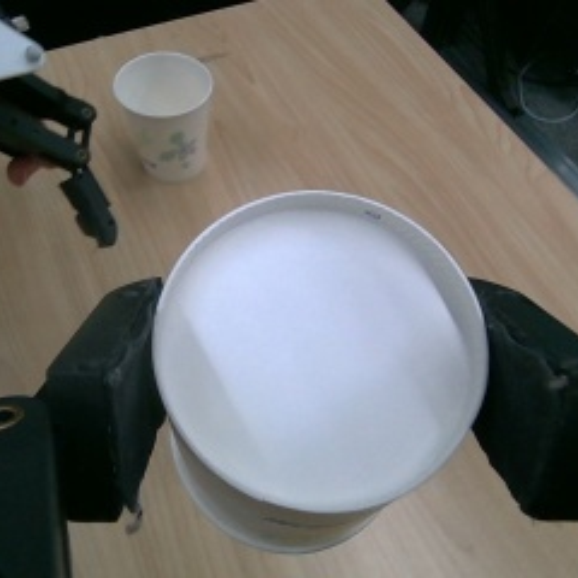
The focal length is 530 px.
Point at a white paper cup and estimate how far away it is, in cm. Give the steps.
Location: (162, 87)
Edges: (163, 54), (163, 179)
Span in the image = 179 - 54 = 125 px
Physical span: about 9.6 cm
Distance = focal length * physical span / span in the image = 530 * 9.6 / 125 = 40.7 cm
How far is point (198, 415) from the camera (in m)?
0.080
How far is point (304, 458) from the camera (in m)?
0.079
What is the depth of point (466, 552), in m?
0.303
